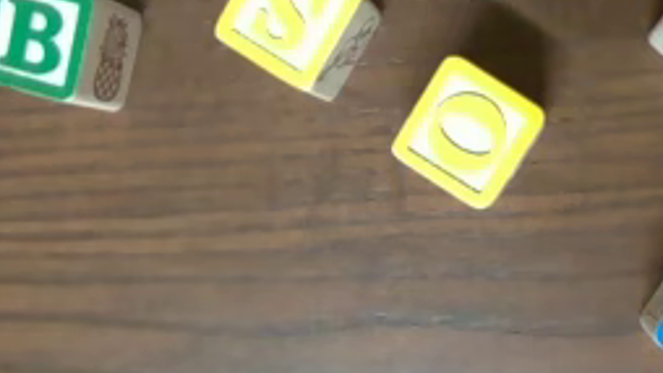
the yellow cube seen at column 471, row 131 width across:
0.03m
